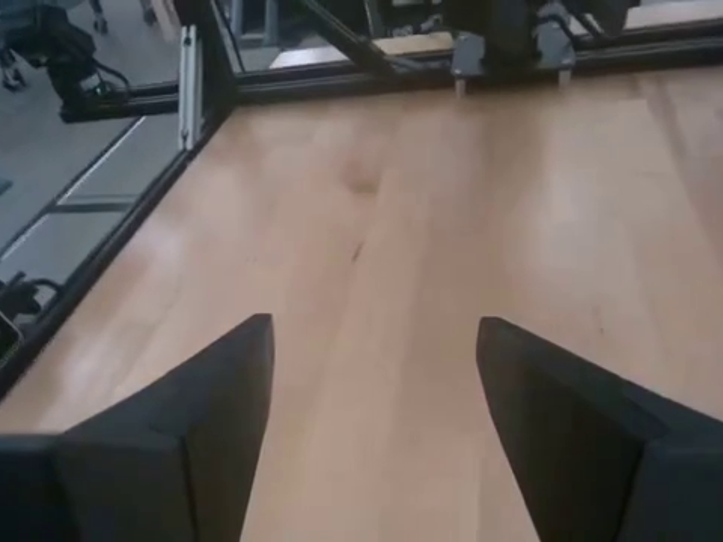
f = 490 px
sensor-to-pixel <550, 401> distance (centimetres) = 8
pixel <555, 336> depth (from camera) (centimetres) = 31
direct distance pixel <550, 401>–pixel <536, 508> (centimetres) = 2
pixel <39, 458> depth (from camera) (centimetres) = 3
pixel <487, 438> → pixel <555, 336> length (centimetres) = 8
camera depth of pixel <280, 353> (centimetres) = 33
